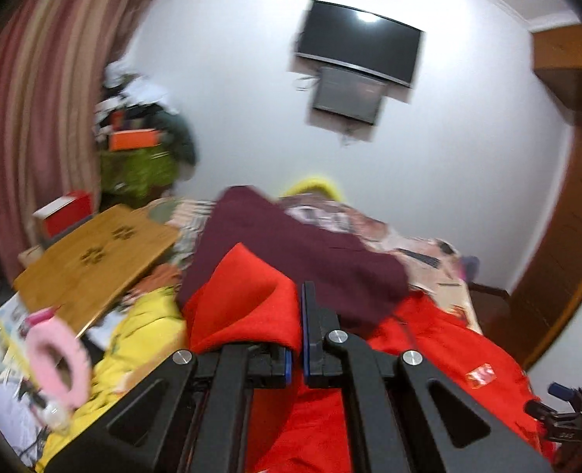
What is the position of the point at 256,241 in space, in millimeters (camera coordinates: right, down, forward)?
(-38, 5, 260)

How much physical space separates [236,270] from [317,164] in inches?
53.93

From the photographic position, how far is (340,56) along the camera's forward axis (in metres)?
1.013

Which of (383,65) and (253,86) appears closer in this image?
(383,65)

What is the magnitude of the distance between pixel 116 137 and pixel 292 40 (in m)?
1.129

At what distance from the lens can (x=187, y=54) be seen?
1.135 meters

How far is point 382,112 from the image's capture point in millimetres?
1189

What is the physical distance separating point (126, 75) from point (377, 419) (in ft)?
6.426

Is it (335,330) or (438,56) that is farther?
(438,56)

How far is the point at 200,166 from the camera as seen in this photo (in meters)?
1.513

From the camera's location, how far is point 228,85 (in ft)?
4.047

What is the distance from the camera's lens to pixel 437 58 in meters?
0.938

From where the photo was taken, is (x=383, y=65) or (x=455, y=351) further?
(x=383, y=65)

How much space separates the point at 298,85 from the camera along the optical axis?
1193 millimetres

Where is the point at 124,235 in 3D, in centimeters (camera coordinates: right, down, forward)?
(-51.4, 0.0, 60.4)

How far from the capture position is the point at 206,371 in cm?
6.7

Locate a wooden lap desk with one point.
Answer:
(91,266)

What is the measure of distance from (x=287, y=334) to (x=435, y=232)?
174.0cm
